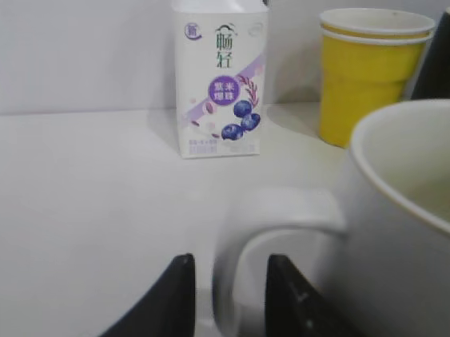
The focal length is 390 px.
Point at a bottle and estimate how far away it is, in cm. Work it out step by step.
Pixel: (220, 33)
Endpoints: (176, 79), (264, 79)
Span in pixels = 264 - 176 = 88 px
Actual span: about 5.4 cm
Distance = focal length * actual span / span in pixels = 390 * 5.4 / 88 = 23.9 cm
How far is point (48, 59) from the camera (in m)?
0.300
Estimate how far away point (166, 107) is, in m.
0.335
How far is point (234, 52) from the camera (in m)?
0.229
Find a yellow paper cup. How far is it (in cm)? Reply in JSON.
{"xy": [368, 72], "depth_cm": 24.6}
